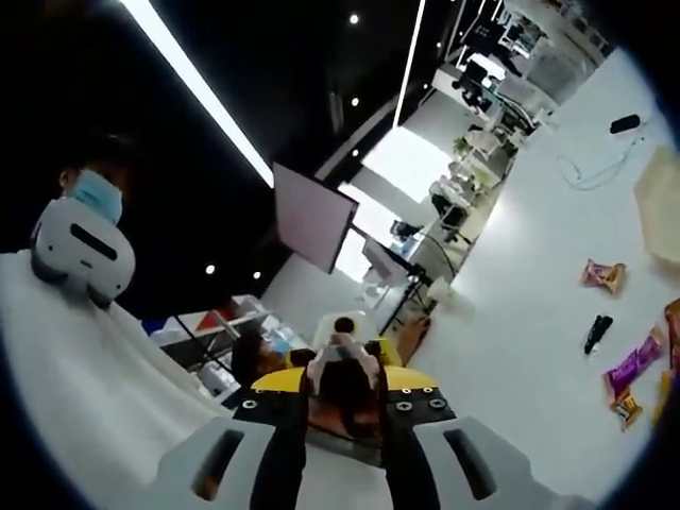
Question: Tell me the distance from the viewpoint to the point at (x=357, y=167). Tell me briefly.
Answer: 4.92m from the camera.

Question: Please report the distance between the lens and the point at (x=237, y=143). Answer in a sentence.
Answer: The camera is 1.64m from the point at (x=237, y=143).

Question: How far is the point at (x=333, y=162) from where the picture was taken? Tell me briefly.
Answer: Roughly 3.98m from the viewpoint.

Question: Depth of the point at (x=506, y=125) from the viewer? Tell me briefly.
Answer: 2.38m, roughly.

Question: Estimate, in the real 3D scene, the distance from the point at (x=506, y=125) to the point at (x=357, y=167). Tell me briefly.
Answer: Close to 3.41m.

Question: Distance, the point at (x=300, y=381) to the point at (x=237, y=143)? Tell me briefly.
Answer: Close to 2.13m.

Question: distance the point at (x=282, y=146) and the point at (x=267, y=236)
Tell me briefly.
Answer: Looks like 1.74m.

